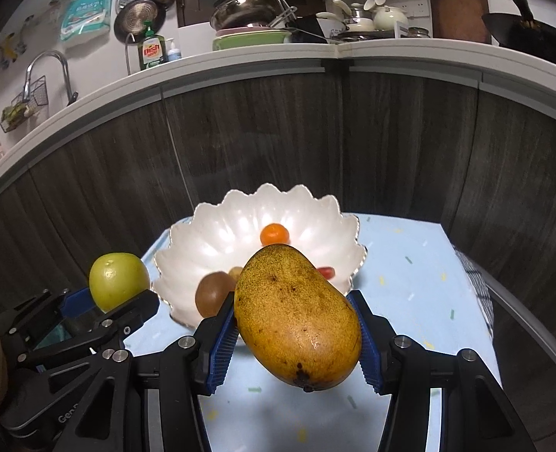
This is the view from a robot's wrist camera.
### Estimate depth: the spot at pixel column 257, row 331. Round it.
Looks like 9 centimeters.

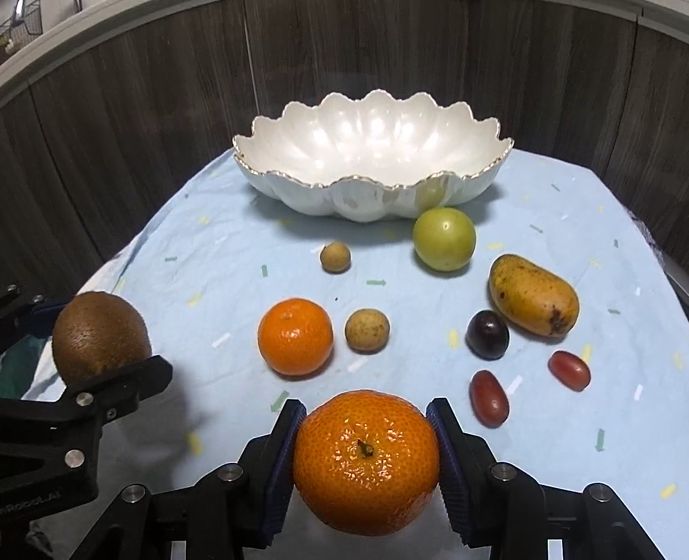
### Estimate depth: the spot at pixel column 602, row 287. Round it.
Looks like 22 centimeters.

